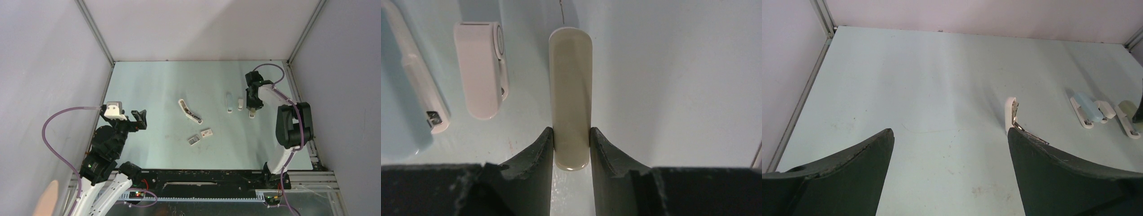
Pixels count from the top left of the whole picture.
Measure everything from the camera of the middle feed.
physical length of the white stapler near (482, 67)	66 mm
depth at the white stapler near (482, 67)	127 mm
